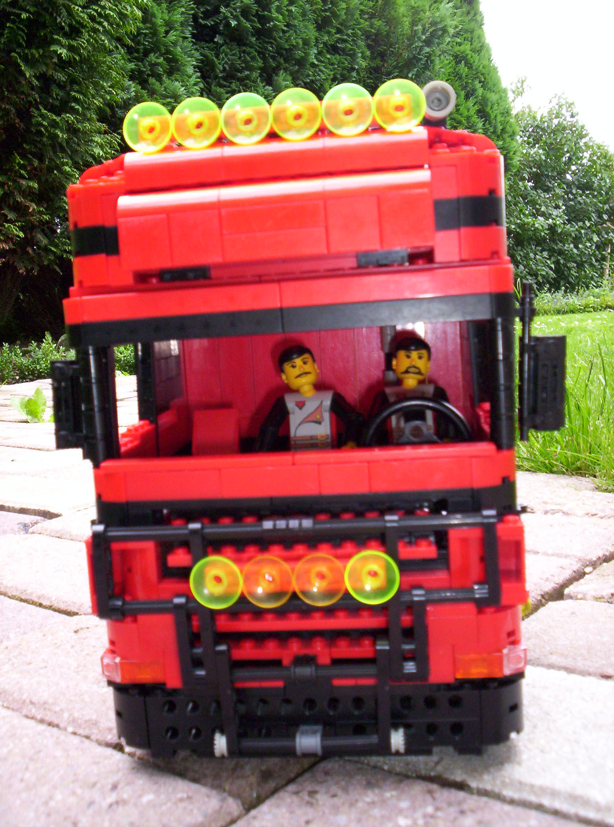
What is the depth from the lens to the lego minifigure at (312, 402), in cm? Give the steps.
Edges: (262, 422), (363, 422)
Real span parallel to the image plane ≈ 3.9 cm
Apparent span = 363 - 262 = 101 px
Focal length ≈ 880 px
Depth = focal length * real span / apparent span = 880 * 3.9 / 101 = 34.0 cm
